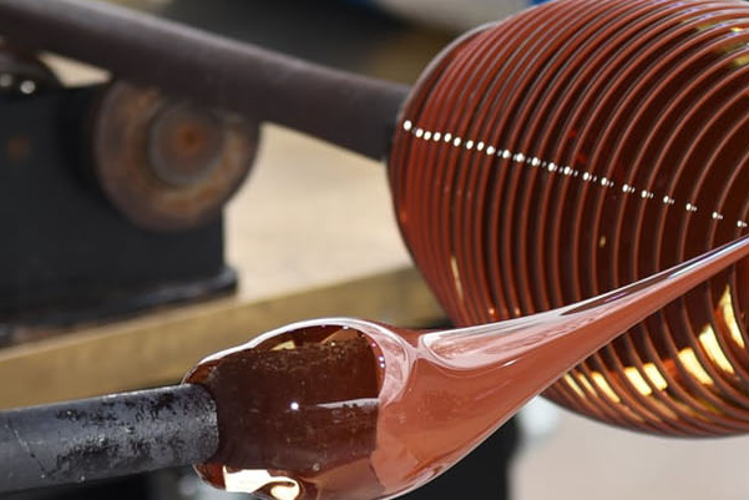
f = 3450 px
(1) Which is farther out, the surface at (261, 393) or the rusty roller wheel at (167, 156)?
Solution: The rusty roller wheel at (167, 156)
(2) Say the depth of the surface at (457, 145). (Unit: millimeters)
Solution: 795 millimeters
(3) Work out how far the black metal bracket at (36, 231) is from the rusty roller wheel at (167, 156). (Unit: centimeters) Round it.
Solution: 6 centimeters
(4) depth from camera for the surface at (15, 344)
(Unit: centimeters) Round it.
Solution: 111 centimeters
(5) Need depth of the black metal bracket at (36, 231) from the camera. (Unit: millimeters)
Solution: 1139 millimeters
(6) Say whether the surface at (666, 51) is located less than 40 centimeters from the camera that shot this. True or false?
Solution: False
